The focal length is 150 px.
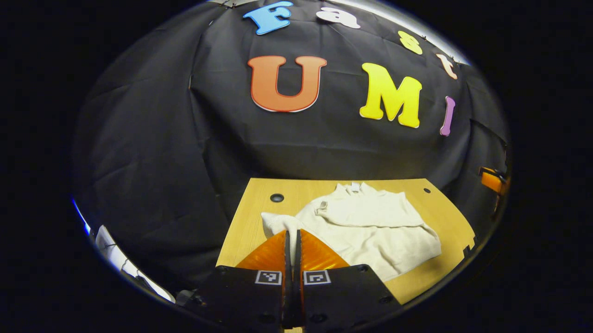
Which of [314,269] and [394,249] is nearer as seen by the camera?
[314,269]

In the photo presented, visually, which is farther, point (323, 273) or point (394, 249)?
point (394, 249)

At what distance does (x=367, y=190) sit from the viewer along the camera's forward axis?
0.578m

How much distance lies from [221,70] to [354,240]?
30.91 inches

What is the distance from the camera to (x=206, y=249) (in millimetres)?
643

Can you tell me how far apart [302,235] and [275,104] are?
50.3cm

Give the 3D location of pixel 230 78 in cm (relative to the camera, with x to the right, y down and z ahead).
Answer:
(-23.9, -38.8, 41.7)

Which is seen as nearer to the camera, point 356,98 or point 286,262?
point 286,262

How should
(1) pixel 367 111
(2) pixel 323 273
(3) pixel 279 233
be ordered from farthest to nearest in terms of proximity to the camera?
(1) pixel 367 111, (3) pixel 279 233, (2) pixel 323 273

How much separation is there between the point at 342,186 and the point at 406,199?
309 mm

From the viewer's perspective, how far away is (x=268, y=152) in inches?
23.31

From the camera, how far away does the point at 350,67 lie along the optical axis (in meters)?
0.393

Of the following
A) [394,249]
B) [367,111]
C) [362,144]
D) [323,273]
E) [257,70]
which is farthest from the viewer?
[362,144]

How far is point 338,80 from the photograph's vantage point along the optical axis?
427 mm

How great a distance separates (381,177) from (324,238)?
500mm

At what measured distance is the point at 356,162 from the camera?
607 millimetres

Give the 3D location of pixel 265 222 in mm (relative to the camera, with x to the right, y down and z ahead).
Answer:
(-32, 65, 151)

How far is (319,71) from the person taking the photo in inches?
16.29

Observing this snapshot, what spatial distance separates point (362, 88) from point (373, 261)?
2.093 ft

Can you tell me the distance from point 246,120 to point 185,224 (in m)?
0.611

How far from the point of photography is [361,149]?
57.1 centimetres

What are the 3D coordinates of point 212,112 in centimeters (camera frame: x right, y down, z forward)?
(-32.1, -25.7, 47.8)

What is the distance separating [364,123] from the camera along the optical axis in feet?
1.675
